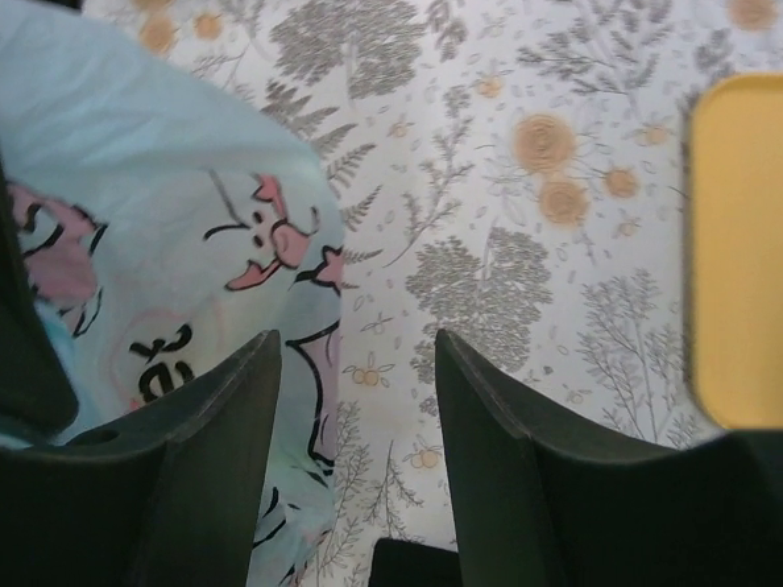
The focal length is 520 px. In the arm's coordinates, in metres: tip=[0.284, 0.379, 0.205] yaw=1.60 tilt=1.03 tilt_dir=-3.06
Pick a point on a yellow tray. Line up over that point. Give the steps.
Yellow tray: pixel (737, 122)
Going straight down, the gripper lands at: (384, 351)
Error right in the image ≈ 0.222 m
Error up in the image ≈ 0.143 m
Image right, in the arm's axes = (cos(yaw), sin(yaw)) = (cos(1.60), sin(1.60)) = (-0.029, 1.000)
Image up, in the arm's axes = (-sin(yaw), cos(yaw)) = (-1.000, -0.029)
Move = error right × image right + error up × image up = 0.222 × (-0.029, 1.000) + 0.143 × (-1.000, -0.029) = (-0.149, 0.218) m
Goal = tip + move = (0.284, 0.379) + (-0.149, 0.218) = (0.135, 0.597) m
Length of the move = √((-0.149)² + 0.218²) = 0.264 m
Lined up before the move (within 0.02 m)? 0.264 ≥ 0.02, so no
